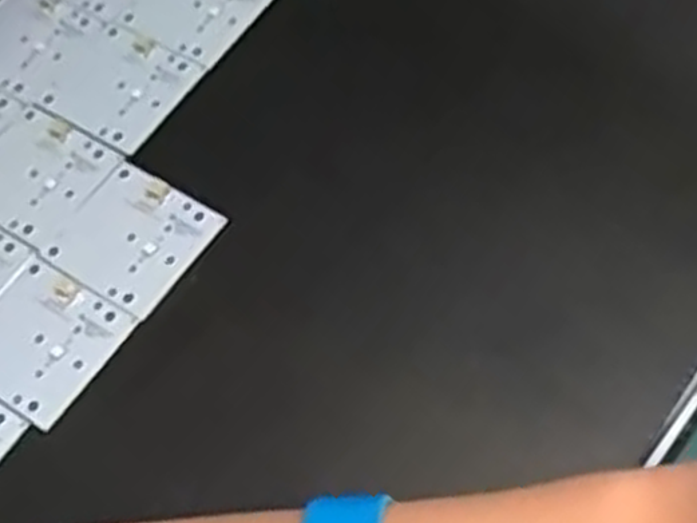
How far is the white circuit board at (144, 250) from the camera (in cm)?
33.2
